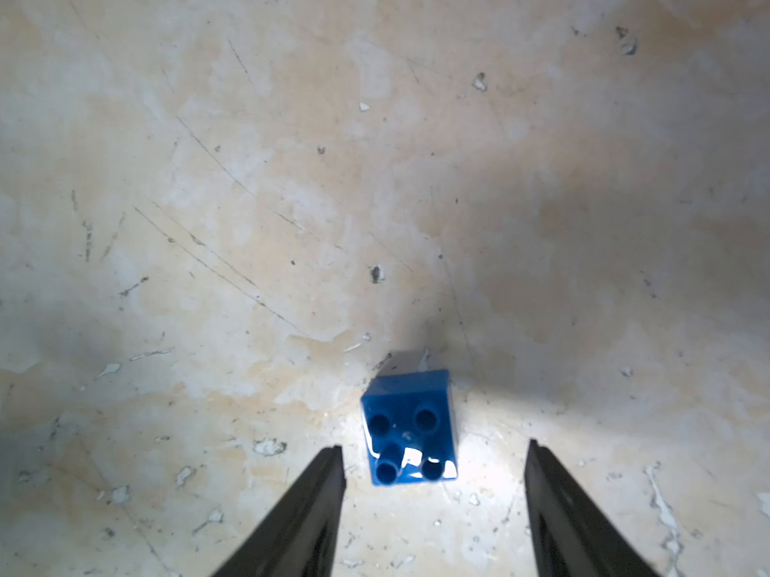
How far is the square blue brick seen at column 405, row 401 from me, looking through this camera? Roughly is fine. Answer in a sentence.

The depth of the square blue brick is 11 cm.

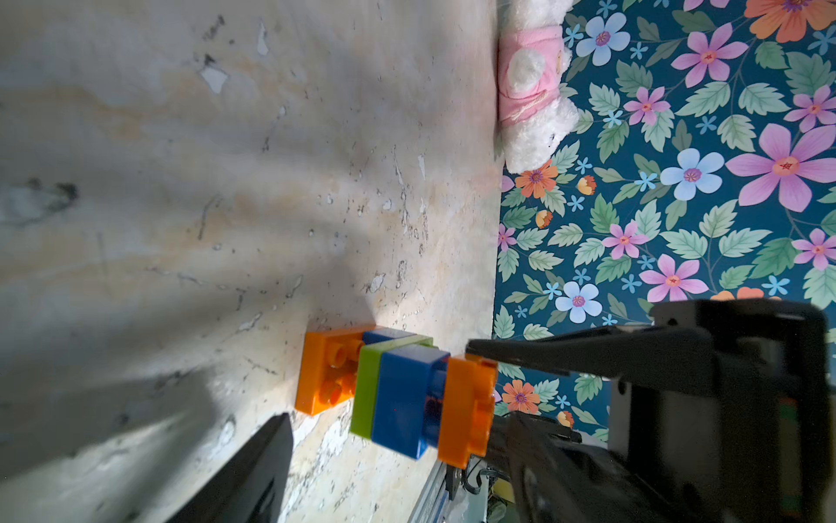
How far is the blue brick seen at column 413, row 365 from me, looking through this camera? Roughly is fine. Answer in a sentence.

The depth of the blue brick seen at column 413, row 365 is 11 cm.

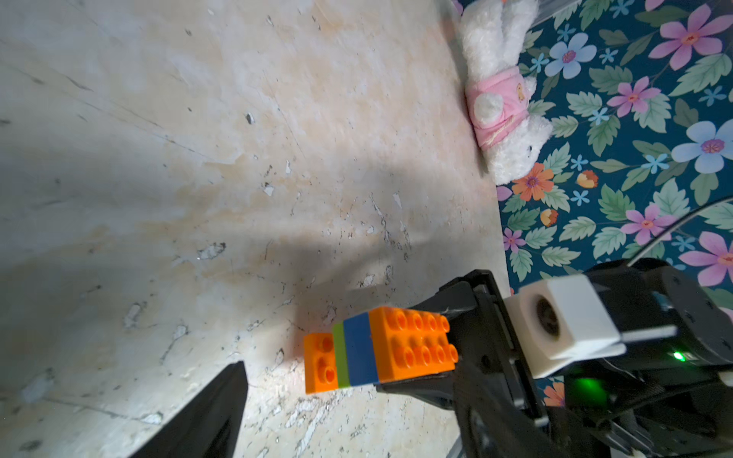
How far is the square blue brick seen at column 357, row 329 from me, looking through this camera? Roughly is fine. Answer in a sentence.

The depth of the square blue brick seen at column 357, row 329 is 14 cm.

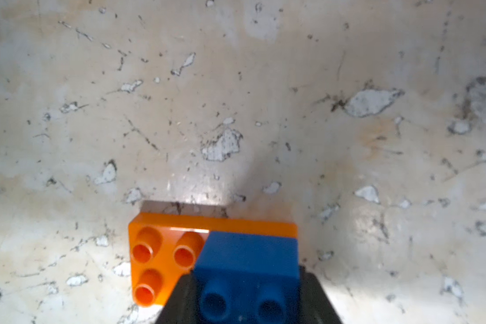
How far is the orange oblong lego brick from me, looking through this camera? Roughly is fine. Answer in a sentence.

The depth of the orange oblong lego brick is 10 cm.

